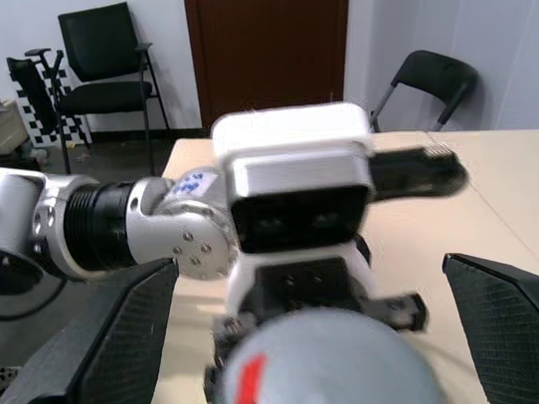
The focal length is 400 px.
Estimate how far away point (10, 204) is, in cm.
22.9
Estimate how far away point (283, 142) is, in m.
0.113
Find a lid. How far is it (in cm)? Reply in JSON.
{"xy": [328, 399], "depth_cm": 7.7}
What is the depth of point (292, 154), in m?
0.114
